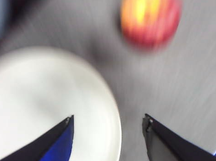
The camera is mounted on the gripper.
<question>Quick check: fingertips to the apple located at column 151, row 10, along the approach axis, how far? [centimeters] Answer in JSON.</question>
<answer>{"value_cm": 15.3}</answer>
<question>quick check: the apple located at column 151, row 10 left or right of the tool tip
Answer in JSON.</question>
<answer>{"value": "right"}</answer>
<question>Do the fingers need to come up or go down in the wrist cam's view to aim at the apple located at column 151, row 10? Answer in JSON.</question>
<answer>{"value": "up"}</answer>
